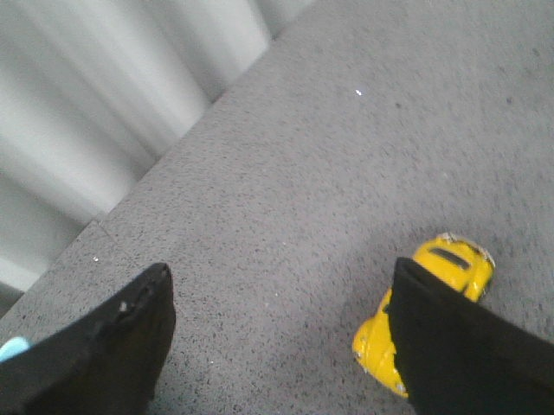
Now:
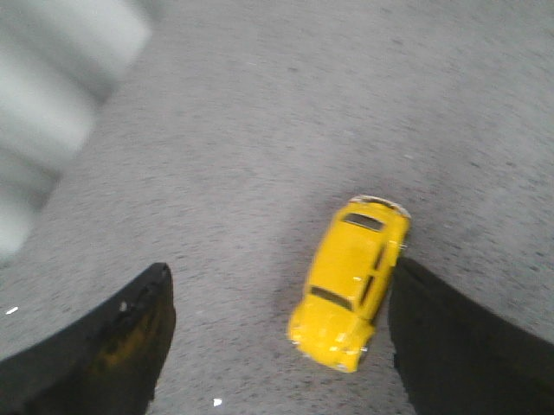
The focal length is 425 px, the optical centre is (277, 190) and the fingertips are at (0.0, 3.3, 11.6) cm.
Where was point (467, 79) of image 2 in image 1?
out of view
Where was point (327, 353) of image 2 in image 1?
[388, 373]
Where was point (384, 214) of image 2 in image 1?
[470, 256]
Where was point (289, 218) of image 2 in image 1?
[370, 240]
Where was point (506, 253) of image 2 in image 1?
out of view
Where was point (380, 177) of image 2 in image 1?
[470, 223]
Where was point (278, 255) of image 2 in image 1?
[353, 271]
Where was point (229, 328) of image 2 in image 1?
[293, 325]
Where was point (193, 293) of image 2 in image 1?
[263, 285]
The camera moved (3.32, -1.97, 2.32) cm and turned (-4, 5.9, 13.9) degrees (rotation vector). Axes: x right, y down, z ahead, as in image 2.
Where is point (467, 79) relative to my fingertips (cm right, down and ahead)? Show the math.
Same point in image 1: out of view, so can't triangulate
Depth by eye ~ 30.1 cm
Right of the camera ~ 13.3 cm
Down from the camera ~ -7.8 cm
From the fingertips = (right, down, depth) - fingertips = (13.3, -7.8, 30.1) - (0.0, 3.3, 11.6) = (13.3, -11.1, 18.5) cm
Would the fingertips close on that exact spot? no
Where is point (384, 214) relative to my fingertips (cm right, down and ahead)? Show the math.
Same point in image 1: (470, 256)
Lens distortion: small
Without the rotation = (470, 256) rotated by (4, -5.9, -13.9) degrees = (425, 183)
Disparity in x = 425 - 384 = 41 px
Pixels from centre = 425 - 277 = 148 px
Depth = (focal length * move right - pixels from centre * move ahead) / disparity = (425 * 3.32 - 148 * 2.32) / 41 = (1411 - 343.36) / 41 = 1067.64 / 41 = 26.0 cm
Right of the camera = (x - centre x) * depth / focal length = (384 - 277) * 26.0 / 425 = 6.5 cm
Down from the camera = (y - centre y) * depth / focal length = (214 - 190) * 26.0 / 425 = 1.5 cm
From the fingertips = (right, down, depth) - fingertips = (6.5, 1.5, 26.0) - (0.0, 3.3, 11.6) = (6.5, -1.8, 14.4) cm
Would the fingertips close on that exact spot? no
